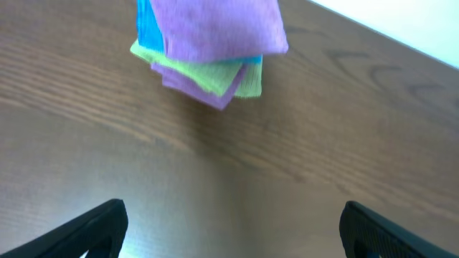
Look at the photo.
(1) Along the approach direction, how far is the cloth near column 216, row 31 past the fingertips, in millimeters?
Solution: That'd be 200 millimeters.
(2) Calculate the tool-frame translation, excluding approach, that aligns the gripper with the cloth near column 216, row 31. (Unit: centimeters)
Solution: Shift 1.6 centimeters to the left and 5.7 centimeters up.
